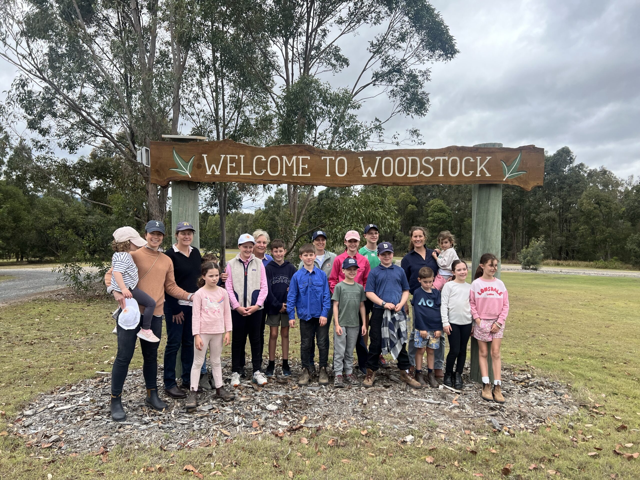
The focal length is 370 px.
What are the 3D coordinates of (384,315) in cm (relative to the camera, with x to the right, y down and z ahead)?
(81, 94, 468)

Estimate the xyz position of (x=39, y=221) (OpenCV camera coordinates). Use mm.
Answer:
(-22266, -1479, 29594)

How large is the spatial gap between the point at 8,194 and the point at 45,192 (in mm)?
21138

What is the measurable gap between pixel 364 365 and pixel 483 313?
1.75 meters

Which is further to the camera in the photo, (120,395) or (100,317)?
(100,317)

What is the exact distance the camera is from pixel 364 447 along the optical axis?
3.41 meters

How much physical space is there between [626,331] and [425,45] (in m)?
12.7

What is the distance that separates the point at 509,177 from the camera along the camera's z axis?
15.8ft

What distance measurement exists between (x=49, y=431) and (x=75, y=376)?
1.84 m

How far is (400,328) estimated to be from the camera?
15.3 ft

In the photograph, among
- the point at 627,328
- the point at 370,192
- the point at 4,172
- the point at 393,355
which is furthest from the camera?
the point at 4,172

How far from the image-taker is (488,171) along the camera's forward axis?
4836 mm

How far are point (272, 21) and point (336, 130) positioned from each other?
5.20m

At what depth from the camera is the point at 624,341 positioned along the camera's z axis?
790 centimetres

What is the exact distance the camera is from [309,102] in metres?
12.1

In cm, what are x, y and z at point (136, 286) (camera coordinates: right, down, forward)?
(-193, 49, 391)

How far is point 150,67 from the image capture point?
13852 millimetres

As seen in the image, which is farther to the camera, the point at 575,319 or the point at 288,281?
the point at 575,319

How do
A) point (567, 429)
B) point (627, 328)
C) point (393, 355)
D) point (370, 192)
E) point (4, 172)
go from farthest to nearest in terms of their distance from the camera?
point (4, 172)
point (370, 192)
point (627, 328)
point (393, 355)
point (567, 429)

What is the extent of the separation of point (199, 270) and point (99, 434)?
189 centimetres

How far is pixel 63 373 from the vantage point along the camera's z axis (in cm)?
555

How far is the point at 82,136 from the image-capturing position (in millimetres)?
15445

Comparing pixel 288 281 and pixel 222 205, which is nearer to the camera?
pixel 288 281
